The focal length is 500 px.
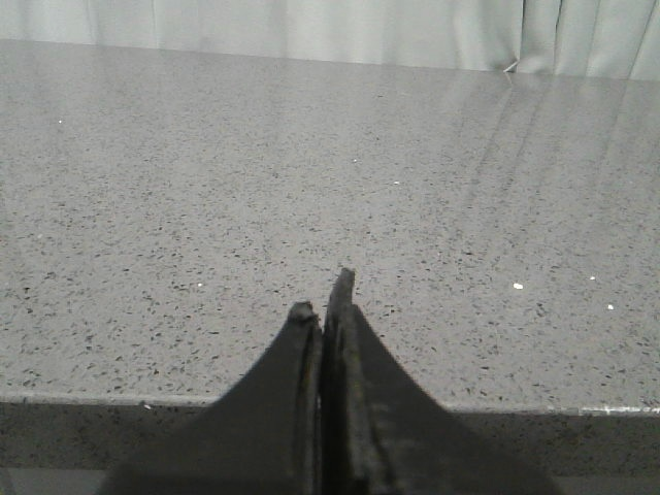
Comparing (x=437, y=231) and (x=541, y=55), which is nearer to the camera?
(x=437, y=231)

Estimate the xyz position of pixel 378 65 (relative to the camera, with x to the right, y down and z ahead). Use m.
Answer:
(0.072, -0.237, 0.755)

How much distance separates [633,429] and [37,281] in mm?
265

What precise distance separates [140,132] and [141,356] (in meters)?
0.276

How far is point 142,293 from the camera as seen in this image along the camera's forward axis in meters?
0.238

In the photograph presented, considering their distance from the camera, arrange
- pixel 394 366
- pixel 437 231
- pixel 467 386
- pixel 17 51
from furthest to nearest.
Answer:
pixel 17 51 > pixel 437 231 > pixel 467 386 > pixel 394 366

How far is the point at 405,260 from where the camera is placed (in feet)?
0.914

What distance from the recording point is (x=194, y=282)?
248 mm

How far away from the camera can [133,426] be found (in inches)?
7.35

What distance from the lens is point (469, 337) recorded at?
22.5 cm

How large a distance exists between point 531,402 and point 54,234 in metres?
0.250

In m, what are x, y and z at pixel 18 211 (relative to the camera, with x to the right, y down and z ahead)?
(-0.182, -0.007, 0.297)

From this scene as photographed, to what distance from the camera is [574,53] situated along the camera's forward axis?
75.9 centimetres

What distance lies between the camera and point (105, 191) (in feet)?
1.077

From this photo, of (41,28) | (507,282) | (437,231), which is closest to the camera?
(507,282)

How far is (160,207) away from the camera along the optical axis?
1.029 ft

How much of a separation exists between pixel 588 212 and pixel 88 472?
1.067 ft

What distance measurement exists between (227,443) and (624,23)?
87.0 centimetres

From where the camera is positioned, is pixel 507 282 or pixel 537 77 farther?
pixel 537 77

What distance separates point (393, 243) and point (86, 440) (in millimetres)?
178

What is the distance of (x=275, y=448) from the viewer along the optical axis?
2.46 inches

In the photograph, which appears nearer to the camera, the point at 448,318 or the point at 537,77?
the point at 448,318

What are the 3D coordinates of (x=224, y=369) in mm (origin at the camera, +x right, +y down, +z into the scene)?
(-42, 57, 199)
